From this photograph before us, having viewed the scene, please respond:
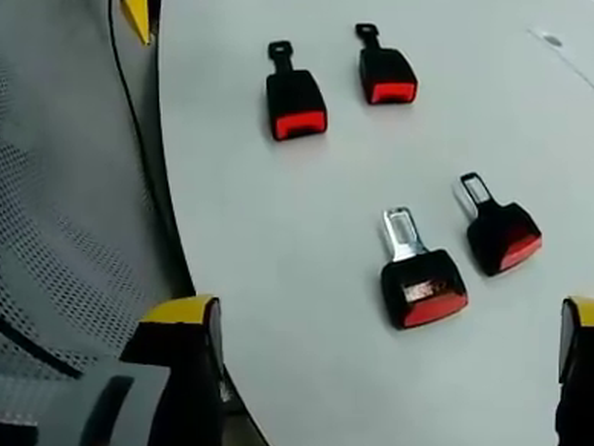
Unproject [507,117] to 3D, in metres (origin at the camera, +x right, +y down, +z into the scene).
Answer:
(0.260, -0.128, 0.326)

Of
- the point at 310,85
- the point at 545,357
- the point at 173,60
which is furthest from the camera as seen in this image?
the point at 173,60

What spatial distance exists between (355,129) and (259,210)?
132 millimetres

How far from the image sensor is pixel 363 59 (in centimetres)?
33.8

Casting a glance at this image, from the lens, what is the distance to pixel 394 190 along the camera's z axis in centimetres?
28.4

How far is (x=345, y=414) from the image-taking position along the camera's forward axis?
201mm

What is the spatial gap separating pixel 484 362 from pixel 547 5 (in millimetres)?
911

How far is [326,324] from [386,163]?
16.2 centimetres

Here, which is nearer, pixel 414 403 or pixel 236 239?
pixel 414 403

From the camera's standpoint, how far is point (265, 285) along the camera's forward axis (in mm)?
250

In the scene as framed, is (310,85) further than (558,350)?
Yes

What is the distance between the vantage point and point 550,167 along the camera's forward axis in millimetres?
288

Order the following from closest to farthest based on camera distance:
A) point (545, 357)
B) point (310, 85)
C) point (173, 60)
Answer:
point (545, 357), point (310, 85), point (173, 60)

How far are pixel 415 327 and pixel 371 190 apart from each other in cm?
12.7

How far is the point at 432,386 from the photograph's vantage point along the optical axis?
20.4 centimetres

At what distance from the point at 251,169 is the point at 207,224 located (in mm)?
67

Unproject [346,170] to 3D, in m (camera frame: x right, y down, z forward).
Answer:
(0.046, -0.048, 0.296)

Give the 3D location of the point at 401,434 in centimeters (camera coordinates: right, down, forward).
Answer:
(6.2, 15.6, 19.0)

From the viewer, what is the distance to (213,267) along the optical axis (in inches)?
10.13

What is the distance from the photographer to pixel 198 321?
10.8 centimetres

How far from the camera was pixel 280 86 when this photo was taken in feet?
1.03

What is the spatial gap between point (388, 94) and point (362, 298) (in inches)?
8.71

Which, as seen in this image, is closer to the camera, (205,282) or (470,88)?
(205,282)
